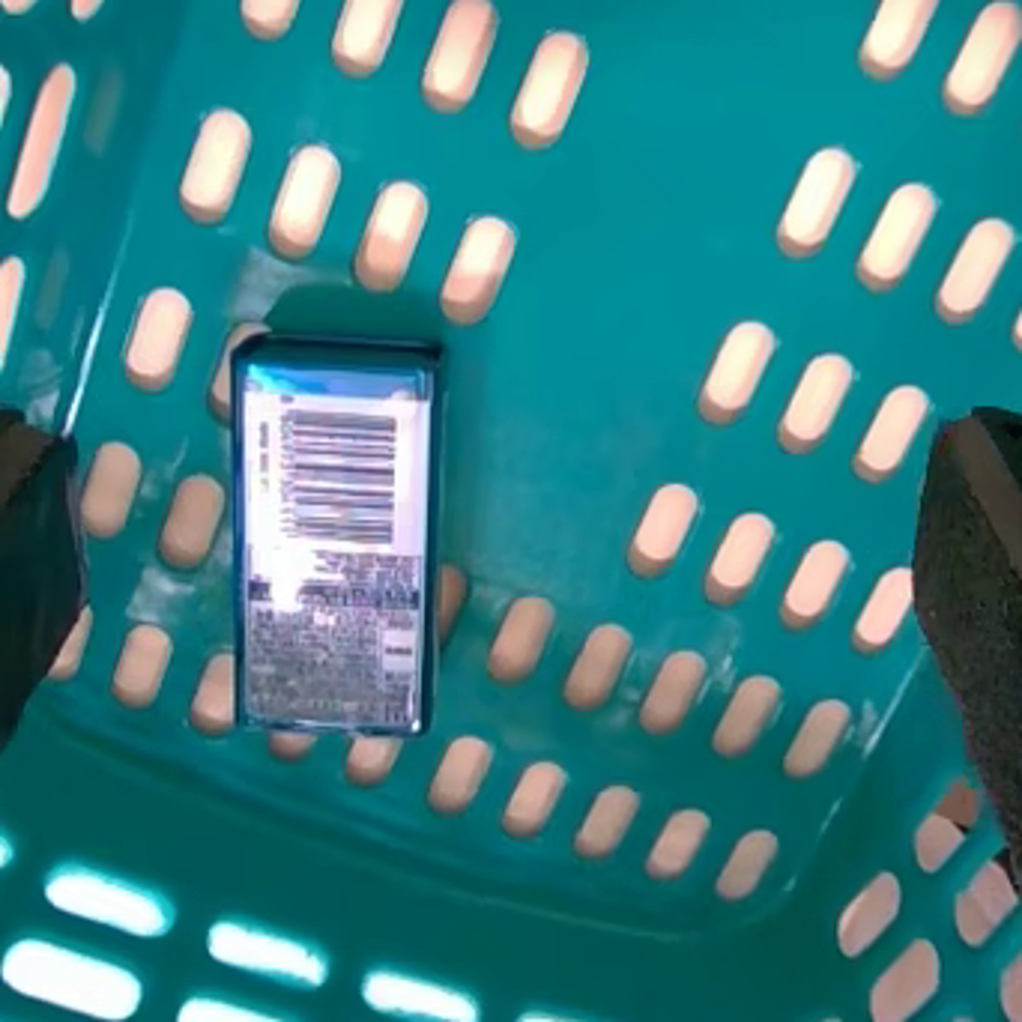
Operator: Tell me the width of the blue box located at (339,539) in the real world.
Robot: 3.7 cm
Operator: Longest side of the blue box located at (339,539) — how long?
Robot: 7.7 cm
